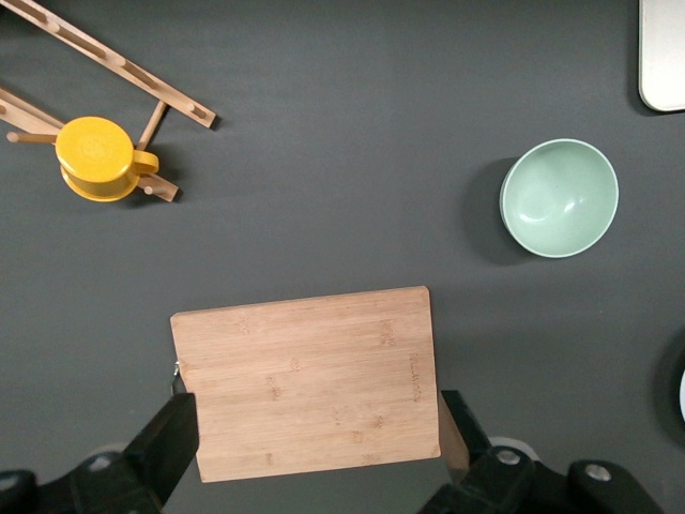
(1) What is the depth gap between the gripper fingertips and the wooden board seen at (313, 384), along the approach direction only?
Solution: That'd be 37 centimetres.
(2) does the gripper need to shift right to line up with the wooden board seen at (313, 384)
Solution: no
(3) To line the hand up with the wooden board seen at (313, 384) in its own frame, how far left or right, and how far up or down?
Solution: Go 3 centimetres to the left and 13 centimetres down.
